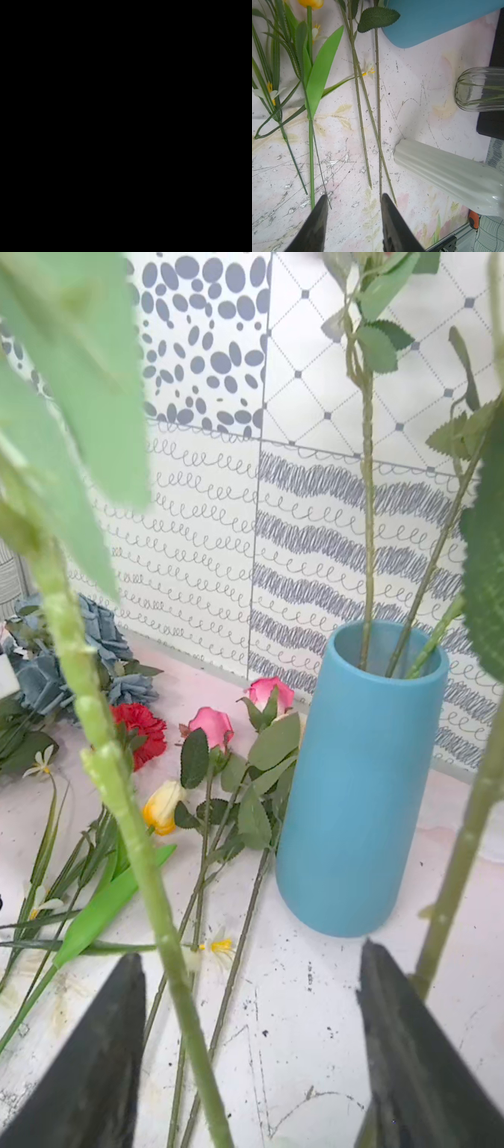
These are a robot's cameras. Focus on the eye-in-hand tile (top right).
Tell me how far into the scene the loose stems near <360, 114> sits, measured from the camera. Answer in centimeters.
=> 22.9 cm.
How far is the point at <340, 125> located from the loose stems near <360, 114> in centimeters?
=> Roughly 3.8 cm in a straight line.
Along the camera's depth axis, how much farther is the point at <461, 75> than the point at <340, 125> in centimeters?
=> The point at <461, 75> is farther by 17.9 cm.
